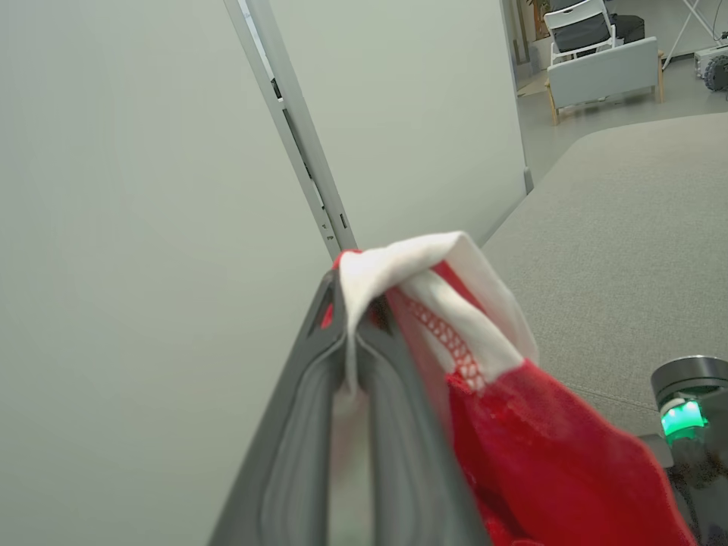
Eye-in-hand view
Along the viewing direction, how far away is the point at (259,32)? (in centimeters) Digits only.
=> 64.2
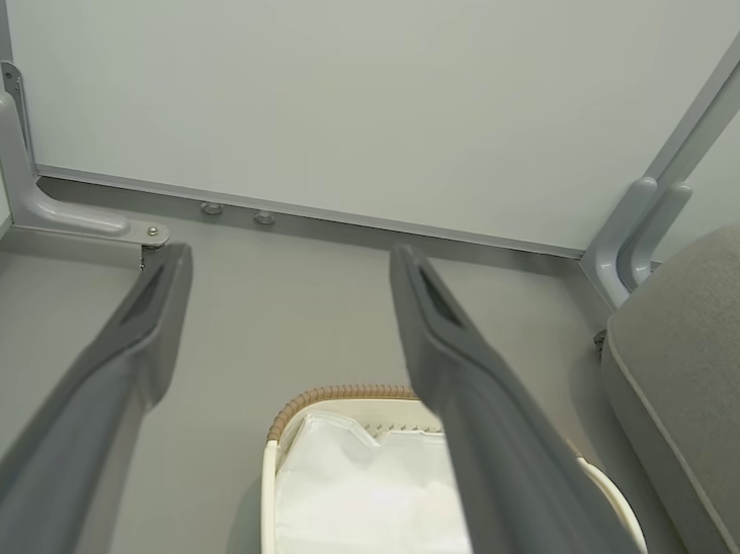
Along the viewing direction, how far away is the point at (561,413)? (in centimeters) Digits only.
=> 73.7
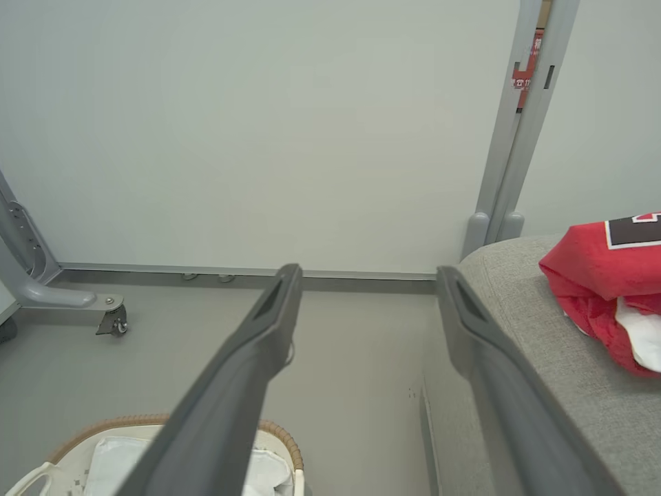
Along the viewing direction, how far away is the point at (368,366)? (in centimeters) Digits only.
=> 64.1
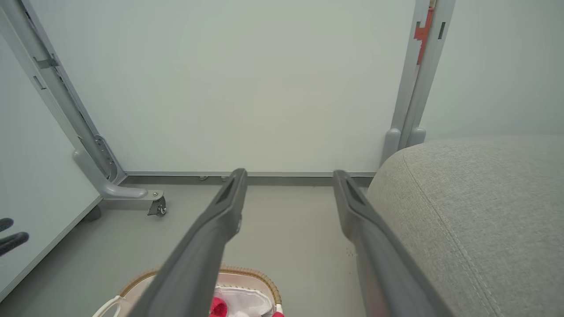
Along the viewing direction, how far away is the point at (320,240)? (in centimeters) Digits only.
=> 61.4
